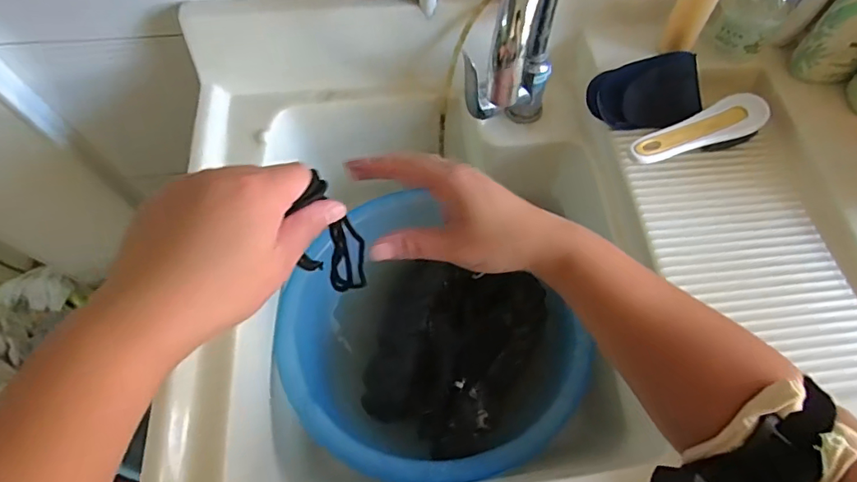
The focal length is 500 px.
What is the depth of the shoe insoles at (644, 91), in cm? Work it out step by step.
Endpoints: (587, 107), (698, 76)
Real span ≈ 13.6 cm
Span in pixels = √((698 − 587)² + (107 − 76)²) = 115 px
Depth = focal length × real span ÷ span in pixels = 500 × 13.6 ÷ 115 = 59.1 cm
